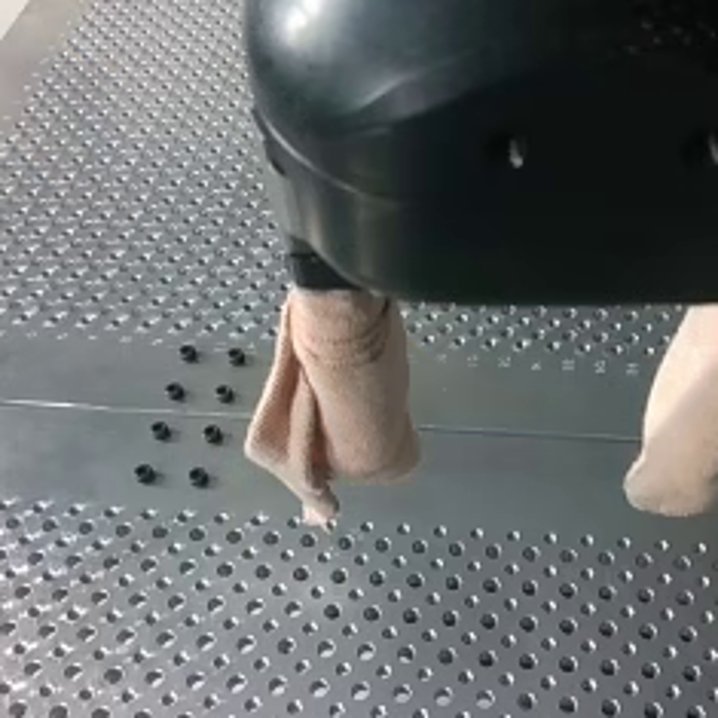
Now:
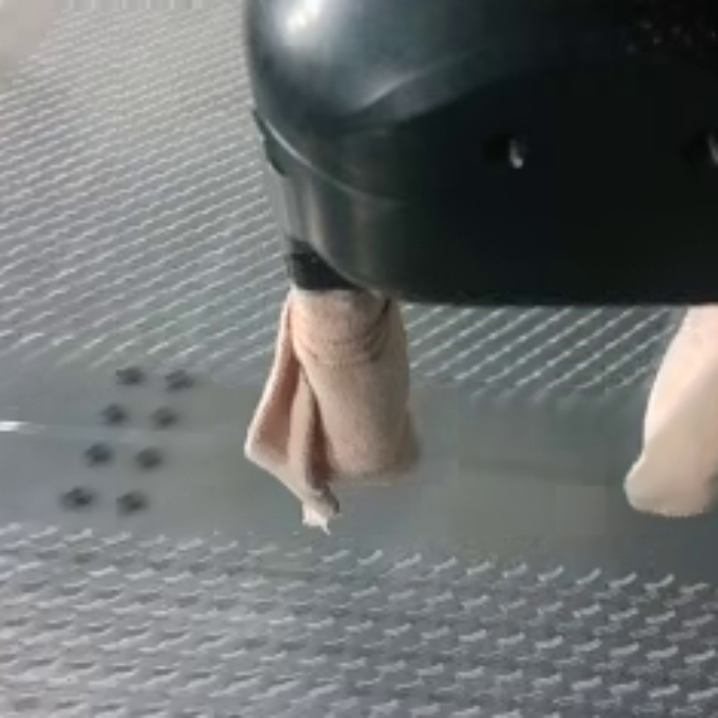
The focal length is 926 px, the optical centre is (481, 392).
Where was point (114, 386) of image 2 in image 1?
[174, 365]
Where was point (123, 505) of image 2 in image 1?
[191, 481]
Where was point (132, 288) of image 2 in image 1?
[187, 267]
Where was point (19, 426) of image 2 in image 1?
[85, 405]
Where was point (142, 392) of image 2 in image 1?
[201, 370]
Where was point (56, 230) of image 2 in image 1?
[108, 212]
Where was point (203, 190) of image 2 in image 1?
[251, 168]
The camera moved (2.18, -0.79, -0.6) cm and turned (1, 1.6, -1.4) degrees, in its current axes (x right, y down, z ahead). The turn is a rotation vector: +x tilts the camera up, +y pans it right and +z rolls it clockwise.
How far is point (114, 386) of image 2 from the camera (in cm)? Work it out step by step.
Same point in image 1: (174, 365)
Lens distortion: small
Without the rotation = (174, 365) rotated by (-1, -1.6, 1.4) degrees = (146, 373)
Disparity in x = 146 - 114 = 32 px
Pixels from centre = 146 - 481 = -335 px
Depth = (focal length * move right - pixels from centre * move ahead) / disparity = (926 * 2.18 - (-335) * (-0.6)) / 32 = (2018.68 - 201) / 32 = 1817.68 / 32 = 56.8 cm
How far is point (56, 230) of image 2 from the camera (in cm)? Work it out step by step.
Same point in image 1: (108, 212)
Lens distortion: small
Without the rotation = (108, 212) rotated by (-1, -1.6, 1.4) degrees = (83, 217)
Disparity in x = 83 - 56 = 27 px
Pixels from centre = 83 - 481 = -398 px
Depth = (focal length * move right - pixels from centre * move ahead) / disparity = (926 * 2.18 - (-398) * (-0.6)) / 27 = (2018.68 - 238.8) / 27 = 1779.88 / 27 = 65.9 cm
